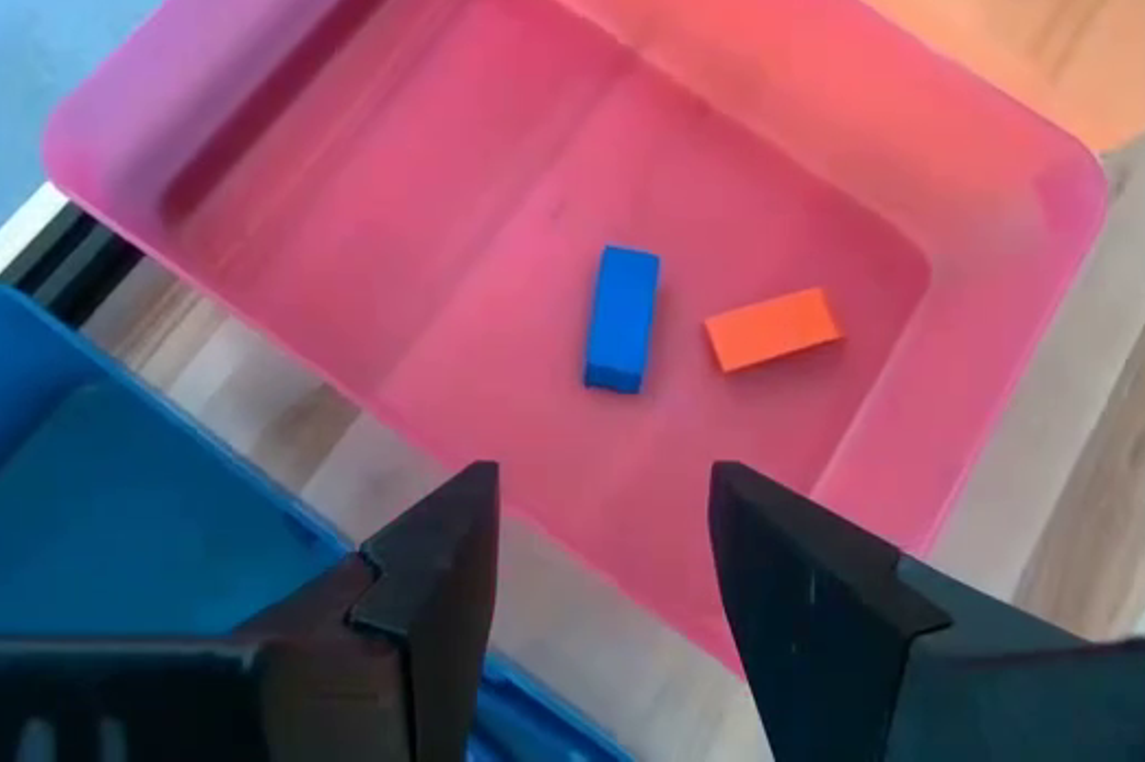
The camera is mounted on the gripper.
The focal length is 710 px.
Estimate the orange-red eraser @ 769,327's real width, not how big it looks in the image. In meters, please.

About 0.021 meters.

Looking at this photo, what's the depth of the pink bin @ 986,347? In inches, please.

About 8.5 inches.

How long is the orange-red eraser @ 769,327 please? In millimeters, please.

About 45 millimeters.

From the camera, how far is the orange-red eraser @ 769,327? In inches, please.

About 9.8 inches.

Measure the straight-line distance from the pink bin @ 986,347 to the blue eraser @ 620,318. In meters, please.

About 0.114 meters.

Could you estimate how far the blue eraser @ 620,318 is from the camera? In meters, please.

About 0.245 meters.

